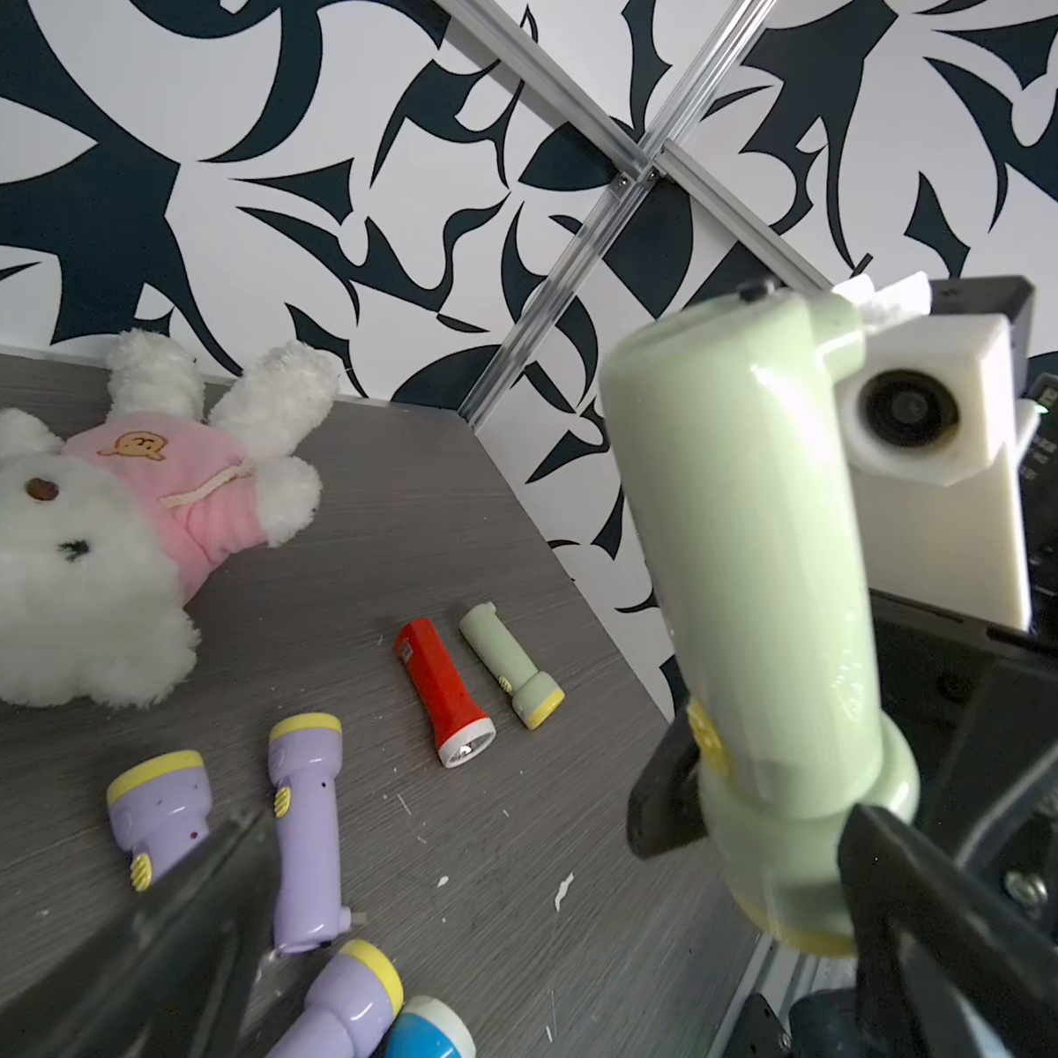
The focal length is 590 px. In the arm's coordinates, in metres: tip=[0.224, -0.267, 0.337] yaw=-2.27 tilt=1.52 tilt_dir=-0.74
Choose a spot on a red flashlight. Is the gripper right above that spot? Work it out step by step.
Red flashlight: pixel (465, 729)
Going straight down, the gripper lands: below the image
Offset right in the image: about 0.120 m
Offset up in the image: about 0.269 m
Image right, in the arm's axes = (cos(yaw), sin(yaw)) = (cos(-2.27), sin(-2.27)) = (-0.644, -0.765)
Image up, in the arm's axes = (-sin(yaw), cos(yaw)) = (0.765, -0.644)
Move = offset right * image right + offset up * image up = 0.120 * (-0.644, -0.765) + 0.269 * (0.765, -0.644) = (0.129, -0.265) m
Target = tip + move = (0.224, -0.267) + (0.129, -0.265) = (0.353, -0.532) m
Distance to move = sqrt(0.129^2 + (-0.265)^2) = 0.295 m
Lined up (within 0.02 m)? 0.295 >= 0.02, so no
